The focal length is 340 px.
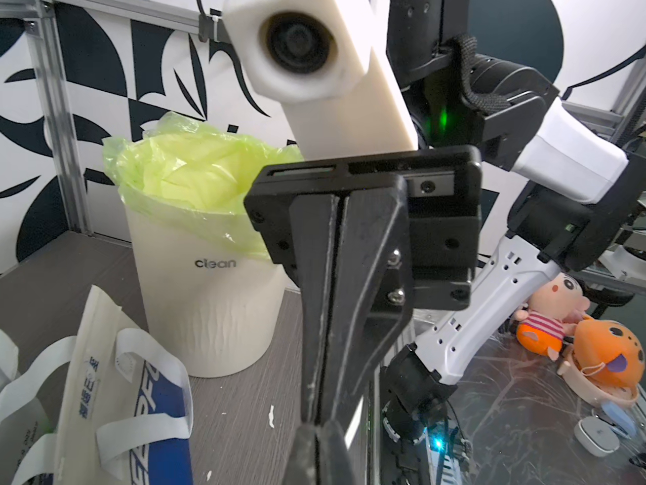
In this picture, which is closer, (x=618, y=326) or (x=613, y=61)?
(x=613, y=61)

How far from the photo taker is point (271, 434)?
492 mm

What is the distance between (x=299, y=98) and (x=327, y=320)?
0.236 ft

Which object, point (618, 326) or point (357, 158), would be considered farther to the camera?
point (618, 326)

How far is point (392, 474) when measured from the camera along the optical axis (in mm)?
477

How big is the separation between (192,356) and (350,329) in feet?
1.55

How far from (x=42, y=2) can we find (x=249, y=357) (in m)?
0.69

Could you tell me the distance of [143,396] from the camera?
31.4 centimetres

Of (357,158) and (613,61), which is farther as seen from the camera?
(613,61)

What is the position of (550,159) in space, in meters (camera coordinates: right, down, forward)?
(0.202, -0.069, 0.313)

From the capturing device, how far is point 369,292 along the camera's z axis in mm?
115

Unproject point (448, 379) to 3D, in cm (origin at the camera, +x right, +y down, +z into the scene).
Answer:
(16.4, 16.8, 44.7)

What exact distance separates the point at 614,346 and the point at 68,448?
79.9cm

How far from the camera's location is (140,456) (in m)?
0.28

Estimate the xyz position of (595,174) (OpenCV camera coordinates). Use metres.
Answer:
(0.265, -0.062, 0.342)

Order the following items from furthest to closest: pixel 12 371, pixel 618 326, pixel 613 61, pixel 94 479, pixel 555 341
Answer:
pixel 555 341, pixel 618 326, pixel 613 61, pixel 12 371, pixel 94 479

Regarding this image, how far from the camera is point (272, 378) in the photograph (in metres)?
0.57

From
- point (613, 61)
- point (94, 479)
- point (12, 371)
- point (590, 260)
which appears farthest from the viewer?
point (613, 61)

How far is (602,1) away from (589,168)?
36.1 cm

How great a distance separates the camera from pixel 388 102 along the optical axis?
0.458ft

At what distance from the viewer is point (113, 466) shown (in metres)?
0.24

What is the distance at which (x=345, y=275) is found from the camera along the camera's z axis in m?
0.12

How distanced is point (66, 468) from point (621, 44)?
81.5cm
